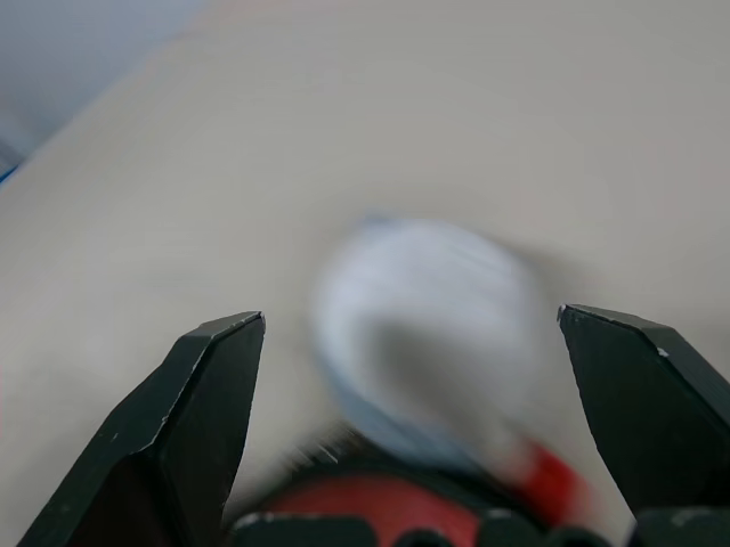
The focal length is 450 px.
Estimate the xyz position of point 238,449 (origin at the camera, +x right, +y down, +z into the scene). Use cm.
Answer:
(-2.2, 3.2, 8.2)

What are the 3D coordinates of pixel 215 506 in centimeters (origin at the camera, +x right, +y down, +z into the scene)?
(-2.3, 3.7, 7.0)

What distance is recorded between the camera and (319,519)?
51mm

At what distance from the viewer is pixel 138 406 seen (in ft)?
0.207

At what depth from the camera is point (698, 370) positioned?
6.7 centimetres

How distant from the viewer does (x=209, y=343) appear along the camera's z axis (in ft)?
0.248

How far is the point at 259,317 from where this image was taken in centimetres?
10.2

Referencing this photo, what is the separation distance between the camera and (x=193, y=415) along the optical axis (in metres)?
0.065

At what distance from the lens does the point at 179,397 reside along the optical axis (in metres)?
0.064

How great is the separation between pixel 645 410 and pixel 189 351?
75 mm

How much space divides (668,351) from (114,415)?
0.084 meters

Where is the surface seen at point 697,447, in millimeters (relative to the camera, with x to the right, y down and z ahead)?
(47, 24, 62)

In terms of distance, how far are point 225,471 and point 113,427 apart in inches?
0.85

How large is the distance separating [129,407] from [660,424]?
8.0 cm

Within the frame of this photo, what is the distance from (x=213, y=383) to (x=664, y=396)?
7.0 centimetres

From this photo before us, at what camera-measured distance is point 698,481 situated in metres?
0.062

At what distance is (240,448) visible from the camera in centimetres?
8.3
